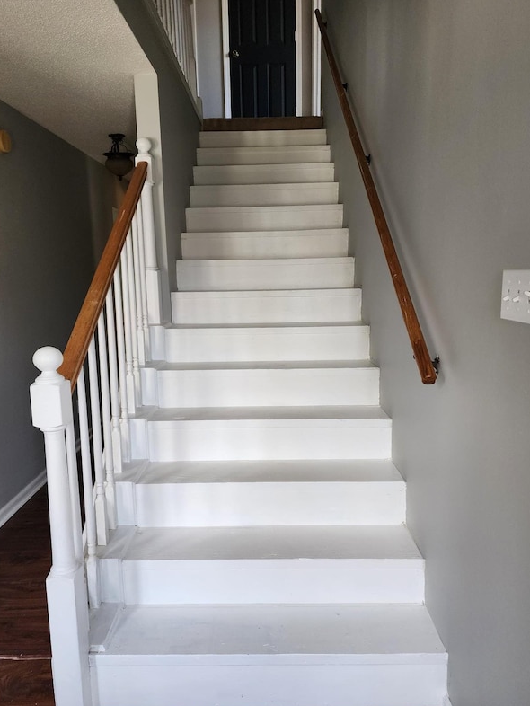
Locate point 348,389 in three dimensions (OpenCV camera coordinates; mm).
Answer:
(394, 170, 2307)

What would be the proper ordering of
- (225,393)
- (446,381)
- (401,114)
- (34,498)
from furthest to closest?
(34,498)
(225,393)
(401,114)
(446,381)

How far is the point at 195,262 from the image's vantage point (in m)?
2.86

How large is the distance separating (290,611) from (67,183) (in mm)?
3198

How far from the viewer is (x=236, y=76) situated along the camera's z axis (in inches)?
218

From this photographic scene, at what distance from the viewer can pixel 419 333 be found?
1.47 meters

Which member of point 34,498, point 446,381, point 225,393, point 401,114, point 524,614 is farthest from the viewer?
point 34,498

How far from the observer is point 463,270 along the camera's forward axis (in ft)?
4.21

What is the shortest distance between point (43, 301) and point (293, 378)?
1828 mm

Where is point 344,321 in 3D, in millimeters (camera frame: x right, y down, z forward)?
(431, -173, 2667)

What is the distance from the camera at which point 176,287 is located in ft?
9.43

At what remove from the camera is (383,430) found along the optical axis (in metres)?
2.07

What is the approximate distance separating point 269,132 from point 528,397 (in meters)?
3.39

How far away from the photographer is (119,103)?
9.06 feet

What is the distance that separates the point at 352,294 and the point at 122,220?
1286 millimetres

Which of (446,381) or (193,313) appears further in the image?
(193,313)

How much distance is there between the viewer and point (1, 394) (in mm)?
2611

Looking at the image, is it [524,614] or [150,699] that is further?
[150,699]

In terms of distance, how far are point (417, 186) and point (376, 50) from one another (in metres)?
0.95

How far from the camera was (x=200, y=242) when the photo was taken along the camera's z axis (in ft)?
9.97

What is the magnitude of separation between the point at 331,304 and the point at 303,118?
220cm

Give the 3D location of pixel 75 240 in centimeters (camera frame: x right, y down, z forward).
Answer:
(-142, -84, 366)
